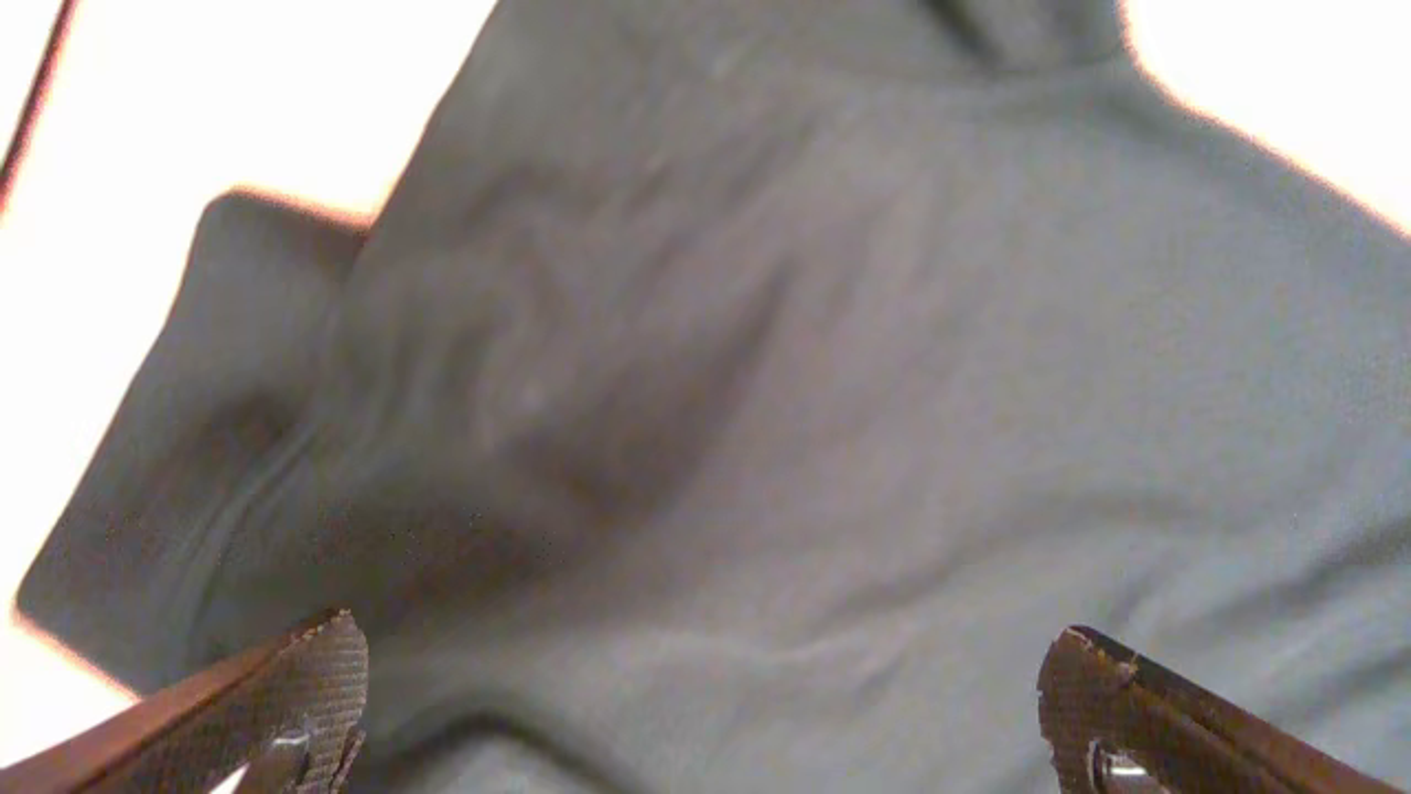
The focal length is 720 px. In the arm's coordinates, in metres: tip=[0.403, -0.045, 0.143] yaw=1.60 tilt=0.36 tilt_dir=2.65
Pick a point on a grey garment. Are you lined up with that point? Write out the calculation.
Grey garment: pixel (860, 362)
Going straight down, the gripper lands at: (622, 434)
Offset right in the image: about 0.085 m
Offset up in the image: about 0.024 m
Image right, in the arm's axes = (cos(yaw), sin(yaw)) = (cos(1.60), sin(1.60)) = (-0.029, 1.000)
Image up, in the arm's axes = (-sin(yaw), cos(yaw)) = (-1.000, -0.029)
Move = offset right * image right + offset up * image up = 0.085 * (-0.029, 1.000) + 0.024 * (-1.000, -0.029) = (-0.026, 0.084) m
Target = tip + move = (0.403, -0.045) + (-0.026, 0.084) = (0.377, 0.039) m
Distance to move = sqrt((-0.026)^2 + 0.084^2) = 0.088 m
Lined up (within 0.02 m)? 0.088 >= 0.02, so no
